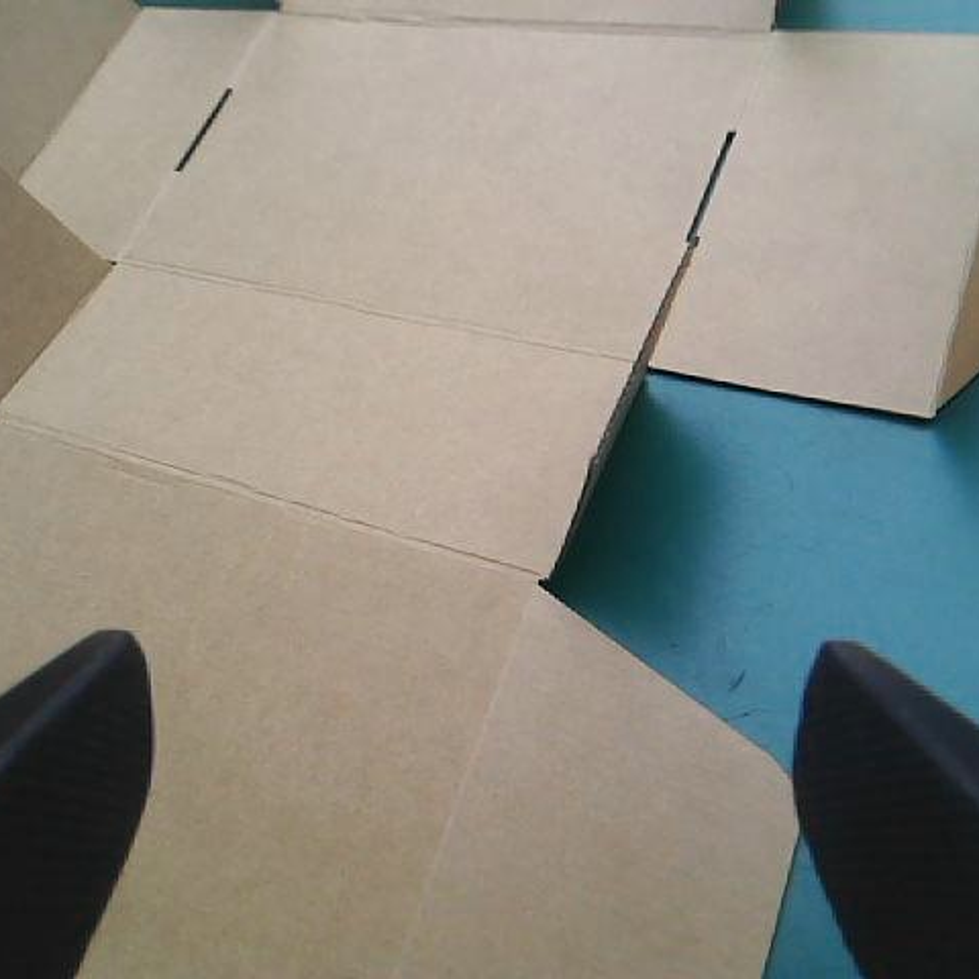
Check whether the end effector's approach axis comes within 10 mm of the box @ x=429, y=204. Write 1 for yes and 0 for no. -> 0
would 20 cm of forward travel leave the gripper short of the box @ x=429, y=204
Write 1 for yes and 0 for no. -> 1
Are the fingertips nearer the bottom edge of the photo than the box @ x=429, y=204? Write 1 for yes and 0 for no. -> 1
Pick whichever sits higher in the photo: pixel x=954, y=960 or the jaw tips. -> the jaw tips
